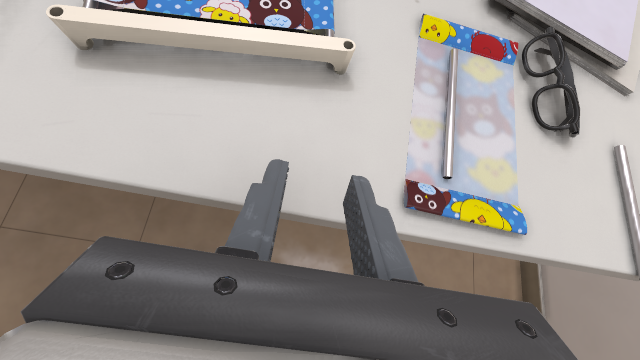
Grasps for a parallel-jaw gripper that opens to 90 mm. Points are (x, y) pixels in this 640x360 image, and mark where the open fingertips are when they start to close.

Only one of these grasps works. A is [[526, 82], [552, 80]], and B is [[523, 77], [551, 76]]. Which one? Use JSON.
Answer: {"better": "A", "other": "blocked"}

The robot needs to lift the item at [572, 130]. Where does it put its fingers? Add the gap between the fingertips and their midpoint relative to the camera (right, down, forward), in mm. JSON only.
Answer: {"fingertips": [[518, 75], [562, 100]], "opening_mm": 64, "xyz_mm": [271, -113, 328]}

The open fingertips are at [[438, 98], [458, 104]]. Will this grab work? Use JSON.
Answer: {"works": true}

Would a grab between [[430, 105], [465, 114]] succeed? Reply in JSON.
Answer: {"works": true}

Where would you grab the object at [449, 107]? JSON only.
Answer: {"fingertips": [[435, 107], [460, 114]]}

